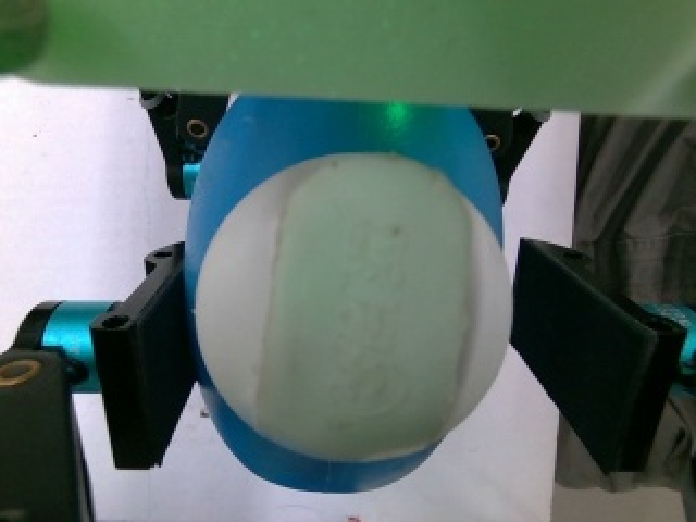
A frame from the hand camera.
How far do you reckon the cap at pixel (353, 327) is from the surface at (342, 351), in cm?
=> 0.5 centimeters
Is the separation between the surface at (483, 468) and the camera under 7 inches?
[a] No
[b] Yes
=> a
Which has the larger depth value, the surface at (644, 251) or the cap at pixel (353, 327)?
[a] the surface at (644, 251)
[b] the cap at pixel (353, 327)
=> a
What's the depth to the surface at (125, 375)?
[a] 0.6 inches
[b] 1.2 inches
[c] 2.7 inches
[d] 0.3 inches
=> c
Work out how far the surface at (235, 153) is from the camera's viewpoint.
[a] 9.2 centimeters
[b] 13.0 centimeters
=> a
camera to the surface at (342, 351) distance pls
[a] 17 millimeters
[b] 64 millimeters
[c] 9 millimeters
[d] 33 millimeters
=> b
